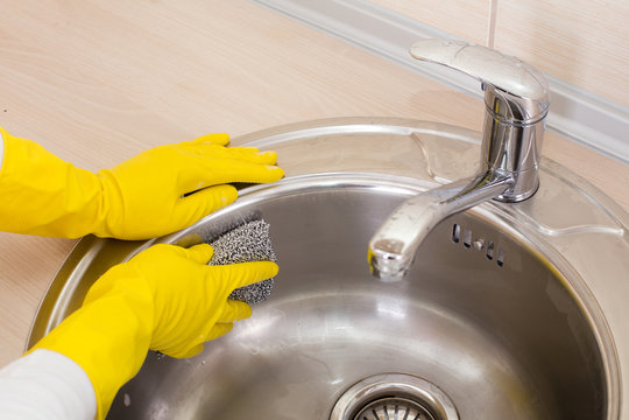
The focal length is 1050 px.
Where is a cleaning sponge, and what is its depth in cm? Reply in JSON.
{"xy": [245, 252], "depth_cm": 114.6}
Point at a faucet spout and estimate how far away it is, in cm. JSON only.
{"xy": [424, 219], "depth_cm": 88.9}
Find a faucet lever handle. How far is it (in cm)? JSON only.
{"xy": [492, 74], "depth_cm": 93.0}
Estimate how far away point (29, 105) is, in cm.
128.5
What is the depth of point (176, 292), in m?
1.059
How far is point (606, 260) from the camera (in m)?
1.008
